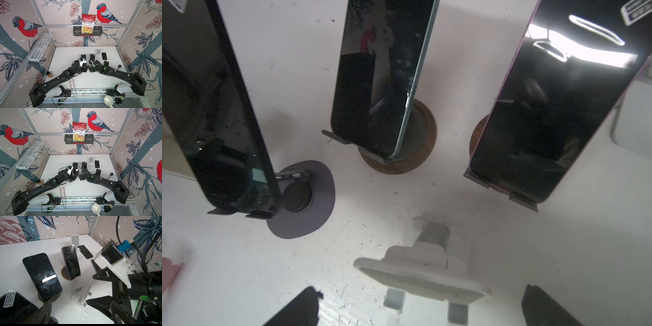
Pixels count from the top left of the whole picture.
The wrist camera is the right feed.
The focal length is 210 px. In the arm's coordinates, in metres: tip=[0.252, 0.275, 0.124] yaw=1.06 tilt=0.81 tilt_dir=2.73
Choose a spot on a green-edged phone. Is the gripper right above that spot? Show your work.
Green-edged phone: at (377, 74)
Where the gripper would land: (434, 275)
Offset right in the image ≈ -0.035 m
Offset up in the image ≈ 0.143 m
Image right, in the arm's axes = (cos(yaw), sin(yaw)) = (cos(1.06), sin(1.06)) = (0.489, 0.872)
Image up, in the arm's axes = (-sin(yaw), cos(yaw)) = (-0.872, 0.489)
Move = offset right × image right + offset up × image up = -0.035 × (0.489, 0.872) + 0.143 × (-0.872, 0.489) = (-0.142, 0.039) m
Goal = tip + move = (0.252, 0.275) + (-0.142, 0.039) = (0.110, 0.314) m
Distance to move = √((-0.142)² + 0.039²) = 0.147 m
Lined up (within 0.02 m)? 0.147 ≥ 0.02, so no
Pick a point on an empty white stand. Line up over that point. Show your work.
Empty white stand: at (426, 277)
Where the gripper would land: (434, 275)
Offset right in the image ≈ 0.003 m
Offset up in the image ≈ 0.007 m
Image right, in the arm's axes = (cos(yaw), sin(yaw)) = (cos(1.06), sin(1.06)) = (0.489, 0.872)
Image up, in the arm's axes = (-sin(yaw), cos(yaw)) = (-0.872, 0.489)
Move = offset right × image right + offset up × image up = 0.003 × (0.489, 0.872) + 0.007 × (-0.872, 0.489) = (-0.005, 0.006) m
Goal = tip + move = (0.252, 0.275) + (-0.005, 0.006) = (0.247, 0.281) m
Distance to move = √((-0.005)² + 0.006²) = 0.008 m
Already lined up (within 0.02 m)? 0.008 < 0.02, so yes
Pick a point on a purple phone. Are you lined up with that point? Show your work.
Purple phone: at (561, 106)
Where the gripper would land: (434, 275)
Offset right in the image ≈ 0.096 m
Offset up in the image ≈ 0.107 m
Image right, in the arm's axes = (cos(yaw), sin(yaw)) = (cos(1.06), sin(1.06)) = (0.489, 0.872)
Image up, in the arm's axes = (-sin(yaw), cos(yaw)) = (-0.872, 0.489)
Move = offset right × image right + offset up × image up = 0.096 × (0.489, 0.872) + 0.107 × (-0.872, 0.489) = (-0.046, 0.136) m
Goal = tip + move = (0.252, 0.275) + (-0.046, 0.136) = (0.206, 0.411) m
Distance to move = √((-0.046)² + 0.136²) = 0.144 m
Lined up (within 0.02 m)? 0.144 ≥ 0.02, so no
